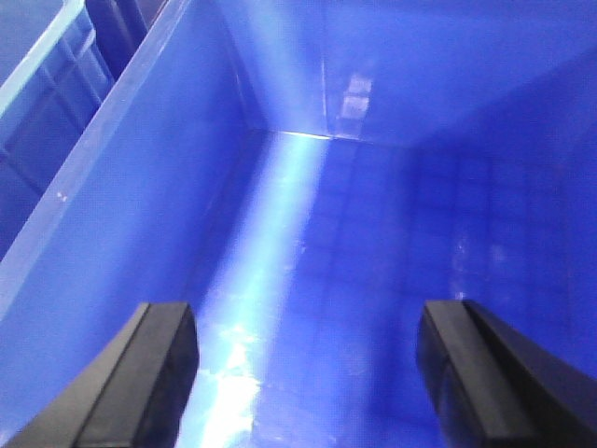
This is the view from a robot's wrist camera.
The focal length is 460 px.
Query: Does pixel (213, 37) lie beyond 90 centimetres of the camera?
Result: no
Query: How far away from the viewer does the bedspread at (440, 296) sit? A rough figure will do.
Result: I don't see the bedspread anywhere in the frame.
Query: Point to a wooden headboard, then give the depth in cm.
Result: I don't see the wooden headboard anywhere in the frame.
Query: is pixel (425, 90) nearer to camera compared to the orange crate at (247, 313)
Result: The camera can't see the orange crate from here.
Query: depth of the blue crate at (140, 215)
A rough figure will do.
Result: 32 centimetres
